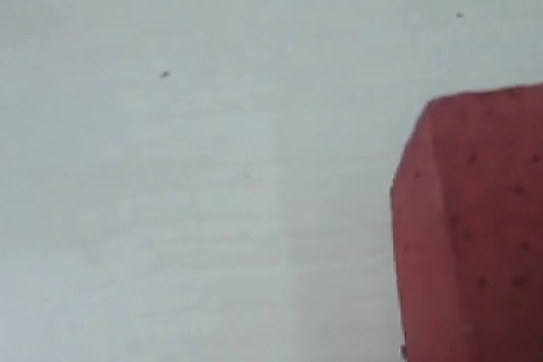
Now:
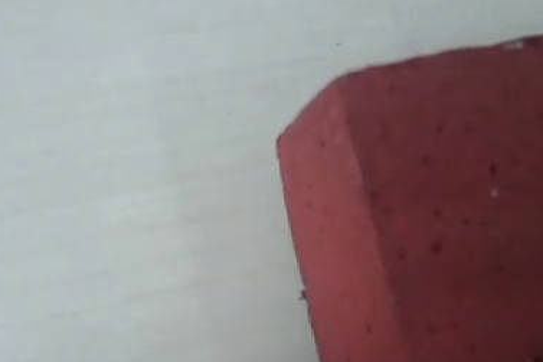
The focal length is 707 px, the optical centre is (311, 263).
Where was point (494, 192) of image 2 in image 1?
moved
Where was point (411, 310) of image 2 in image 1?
moved
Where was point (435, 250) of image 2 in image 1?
moved
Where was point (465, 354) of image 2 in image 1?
moved
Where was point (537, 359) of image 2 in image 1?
moved
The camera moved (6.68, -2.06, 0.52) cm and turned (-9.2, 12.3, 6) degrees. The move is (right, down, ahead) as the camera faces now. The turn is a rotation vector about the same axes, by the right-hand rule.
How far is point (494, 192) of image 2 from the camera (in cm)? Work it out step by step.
Same point in image 1: it moved, so can't triangulate
Depth by eye ≈ 10.3 cm
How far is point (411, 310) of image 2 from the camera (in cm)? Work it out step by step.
Same point in image 1: it moved, so can't triangulate
Depth by eye ≈ 9.9 cm
